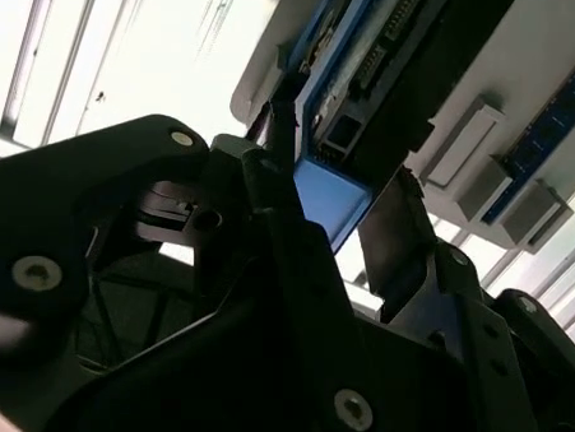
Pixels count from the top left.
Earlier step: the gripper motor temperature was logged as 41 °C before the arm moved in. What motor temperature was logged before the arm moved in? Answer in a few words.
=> 41 °C
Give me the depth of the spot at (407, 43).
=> 4.5 inches
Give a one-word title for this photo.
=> Gripper
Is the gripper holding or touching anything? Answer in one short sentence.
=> The fingers are right by a blue-edged part with electronics in it, but it isn't clear whether they are touching it.
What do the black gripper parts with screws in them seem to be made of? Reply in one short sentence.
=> They look like black plastic or coated metal, joined with metal screws.
